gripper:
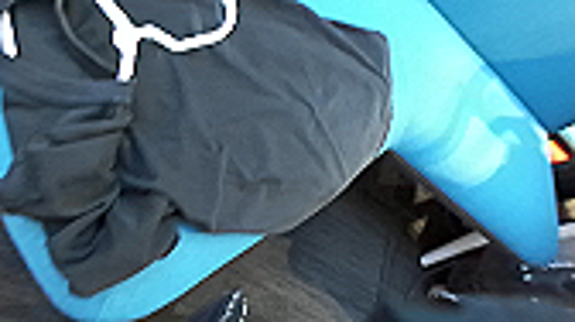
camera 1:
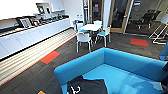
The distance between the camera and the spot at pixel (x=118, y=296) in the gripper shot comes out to 34.4 cm.
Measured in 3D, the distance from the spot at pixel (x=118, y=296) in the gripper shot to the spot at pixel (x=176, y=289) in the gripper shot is 6.7 cm.
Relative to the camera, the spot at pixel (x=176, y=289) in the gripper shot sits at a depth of 38.7 cm.
